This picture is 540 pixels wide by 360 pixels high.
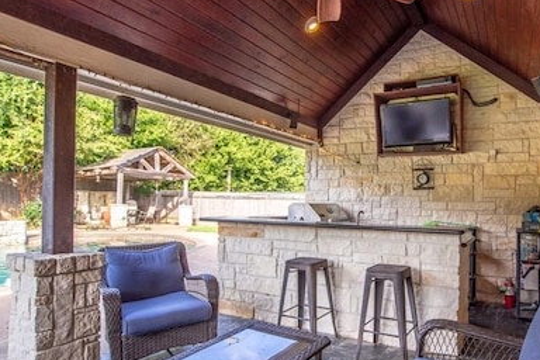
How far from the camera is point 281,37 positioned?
3.97 m

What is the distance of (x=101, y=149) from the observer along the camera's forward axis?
515 inches

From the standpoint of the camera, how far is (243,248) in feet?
13.1

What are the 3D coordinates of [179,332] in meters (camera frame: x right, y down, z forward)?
(-0.65, 1.14, 2.97)

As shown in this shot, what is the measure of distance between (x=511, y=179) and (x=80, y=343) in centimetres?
456

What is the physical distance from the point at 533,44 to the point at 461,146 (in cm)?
162

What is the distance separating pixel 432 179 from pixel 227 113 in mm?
2732

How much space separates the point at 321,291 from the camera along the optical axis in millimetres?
3507

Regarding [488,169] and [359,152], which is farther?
[359,152]

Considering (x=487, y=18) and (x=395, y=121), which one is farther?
(x=395, y=121)

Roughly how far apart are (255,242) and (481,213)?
2837 millimetres

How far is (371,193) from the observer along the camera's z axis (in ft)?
17.4

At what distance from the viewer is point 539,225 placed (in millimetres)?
3756

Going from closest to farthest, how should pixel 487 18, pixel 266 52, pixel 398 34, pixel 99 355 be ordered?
pixel 99 355
pixel 487 18
pixel 266 52
pixel 398 34

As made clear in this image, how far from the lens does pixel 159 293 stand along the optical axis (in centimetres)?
324

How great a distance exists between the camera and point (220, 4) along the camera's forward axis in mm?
3288

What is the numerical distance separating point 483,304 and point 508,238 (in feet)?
2.82

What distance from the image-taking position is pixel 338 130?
5.66 meters

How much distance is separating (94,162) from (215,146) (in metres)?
4.49

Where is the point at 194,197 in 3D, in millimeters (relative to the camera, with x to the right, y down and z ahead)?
(-2420, 630, 13645)

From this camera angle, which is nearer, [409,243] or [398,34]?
[409,243]

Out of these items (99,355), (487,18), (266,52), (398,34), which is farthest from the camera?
(398,34)

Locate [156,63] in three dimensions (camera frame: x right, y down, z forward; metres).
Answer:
(-0.89, -0.95, 3.41)
